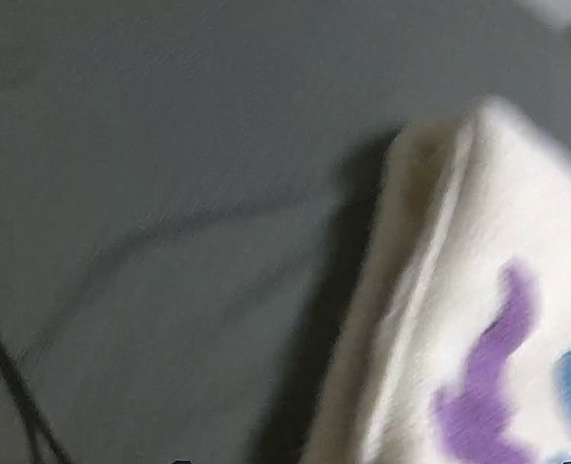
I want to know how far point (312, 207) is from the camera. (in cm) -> 27.0
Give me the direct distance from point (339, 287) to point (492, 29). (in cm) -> 33.9
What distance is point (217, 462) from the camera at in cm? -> 18.9
